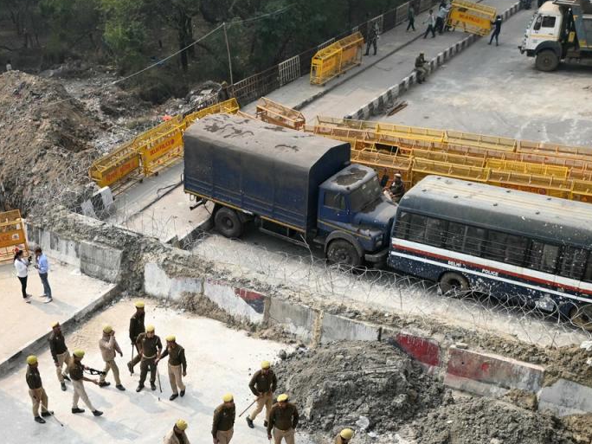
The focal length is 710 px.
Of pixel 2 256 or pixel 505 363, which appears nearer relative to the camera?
pixel 505 363

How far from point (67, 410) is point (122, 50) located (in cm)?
2112

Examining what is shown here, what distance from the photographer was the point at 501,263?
14580 mm

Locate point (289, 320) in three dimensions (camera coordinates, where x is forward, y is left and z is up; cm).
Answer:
(1466, 13, -203)

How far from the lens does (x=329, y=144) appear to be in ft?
56.0

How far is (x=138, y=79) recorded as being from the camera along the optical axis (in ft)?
107

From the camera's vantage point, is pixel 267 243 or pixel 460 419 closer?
pixel 460 419

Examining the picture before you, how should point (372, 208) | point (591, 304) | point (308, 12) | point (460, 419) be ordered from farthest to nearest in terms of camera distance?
point (308, 12) → point (372, 208) → point (591, 304) → point (460, 419)

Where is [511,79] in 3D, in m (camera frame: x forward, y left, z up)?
(30.13, -9.21, 6.12)

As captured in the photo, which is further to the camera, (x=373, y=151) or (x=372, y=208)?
(x=373, y=151)

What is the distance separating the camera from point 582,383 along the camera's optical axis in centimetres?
1193

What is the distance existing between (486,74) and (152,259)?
65.2 ft

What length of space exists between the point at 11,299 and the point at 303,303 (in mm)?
6560

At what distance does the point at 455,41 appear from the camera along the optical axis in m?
34.4

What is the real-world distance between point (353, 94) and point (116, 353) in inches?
657

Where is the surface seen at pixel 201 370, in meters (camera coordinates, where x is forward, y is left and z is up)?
(13.90, 1.84, -2.89)

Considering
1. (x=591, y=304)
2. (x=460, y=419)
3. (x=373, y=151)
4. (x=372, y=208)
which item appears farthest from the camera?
(x=373, y=151)

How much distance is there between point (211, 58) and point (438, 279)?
22114 mm

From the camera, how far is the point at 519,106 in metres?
27.1

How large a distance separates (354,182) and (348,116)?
8533mm

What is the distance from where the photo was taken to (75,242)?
17.1m

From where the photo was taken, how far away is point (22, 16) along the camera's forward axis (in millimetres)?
38764

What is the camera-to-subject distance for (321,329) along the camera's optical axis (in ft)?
46.6
